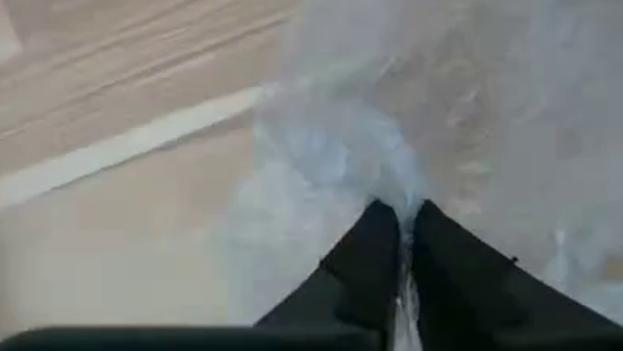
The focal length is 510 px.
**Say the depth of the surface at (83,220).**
16 centimeters.

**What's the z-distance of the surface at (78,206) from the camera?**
16 centimeters.

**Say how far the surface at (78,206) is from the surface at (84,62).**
4 centimeters.

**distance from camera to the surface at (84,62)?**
16 centimeters.

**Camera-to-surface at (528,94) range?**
12 centimeters.

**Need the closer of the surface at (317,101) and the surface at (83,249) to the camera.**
The surface at (317,101).

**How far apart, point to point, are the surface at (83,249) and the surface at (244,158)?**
6 centimeters.

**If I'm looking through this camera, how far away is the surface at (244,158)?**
15 centimeters.

